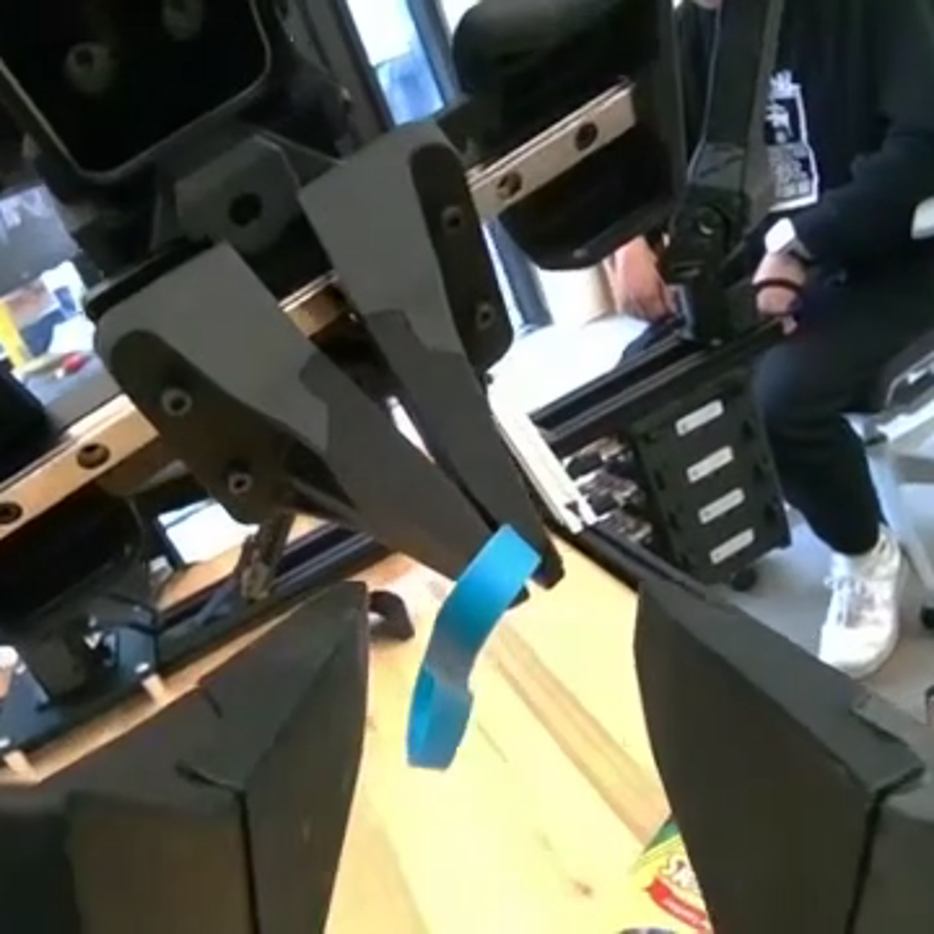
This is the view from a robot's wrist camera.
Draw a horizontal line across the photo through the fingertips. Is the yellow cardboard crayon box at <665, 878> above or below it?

In the photo, the yellow cardboard crayon box at <665, 878> is below the fingertips.

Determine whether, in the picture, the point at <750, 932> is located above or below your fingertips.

The point at <750, 932> appears below the fingertips in the picture.

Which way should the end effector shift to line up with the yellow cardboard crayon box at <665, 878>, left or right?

My answer: right.

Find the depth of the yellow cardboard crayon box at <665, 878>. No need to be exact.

32 centimetres from the camera.

